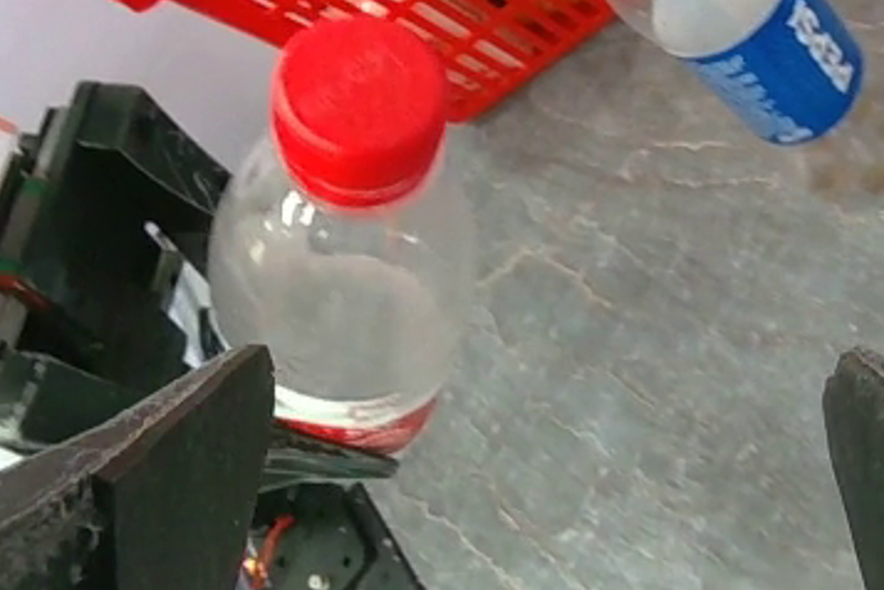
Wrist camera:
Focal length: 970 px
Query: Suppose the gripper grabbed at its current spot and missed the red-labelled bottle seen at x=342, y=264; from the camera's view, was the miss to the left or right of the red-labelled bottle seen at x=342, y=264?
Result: right
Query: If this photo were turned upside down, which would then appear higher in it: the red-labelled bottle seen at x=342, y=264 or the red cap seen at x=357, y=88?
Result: the red-labelled bottle
